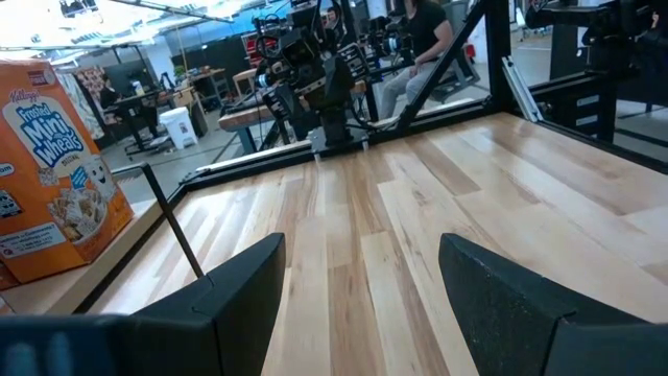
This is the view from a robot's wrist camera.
**Question:** How far is the orange box near (66, 212) from where the fingertips are? No need to be exact.
**Answer:** 193 mm

